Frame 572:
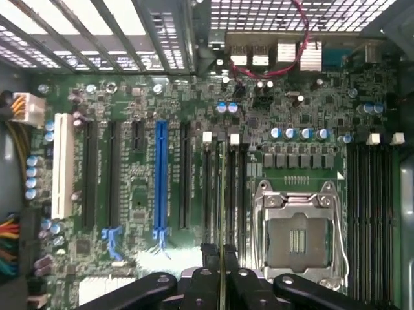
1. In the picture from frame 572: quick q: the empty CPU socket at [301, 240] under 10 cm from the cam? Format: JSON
{"estimate": false}
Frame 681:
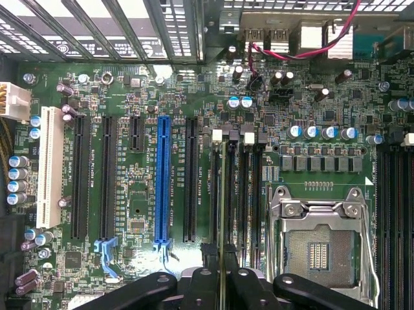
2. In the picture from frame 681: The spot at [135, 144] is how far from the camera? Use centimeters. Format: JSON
{"estimate_cm": 19.0}
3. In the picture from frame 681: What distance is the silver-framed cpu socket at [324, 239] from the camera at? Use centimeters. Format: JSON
{"estimate_cm": 18.6}
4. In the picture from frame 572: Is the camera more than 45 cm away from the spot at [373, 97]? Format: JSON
{"estimate": false}
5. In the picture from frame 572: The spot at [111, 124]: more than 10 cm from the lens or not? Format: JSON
{"estimate": true}
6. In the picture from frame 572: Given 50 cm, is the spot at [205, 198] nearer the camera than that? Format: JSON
{"estimate": true}
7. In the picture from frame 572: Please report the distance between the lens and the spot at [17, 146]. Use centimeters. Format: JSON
{"estimate_cm": 20.9}
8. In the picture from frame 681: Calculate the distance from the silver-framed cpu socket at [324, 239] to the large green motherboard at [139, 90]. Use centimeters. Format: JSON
{"estimate_cm": 17.6}
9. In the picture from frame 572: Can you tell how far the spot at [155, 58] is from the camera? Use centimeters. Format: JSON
{"estimate_cm": 19.1}
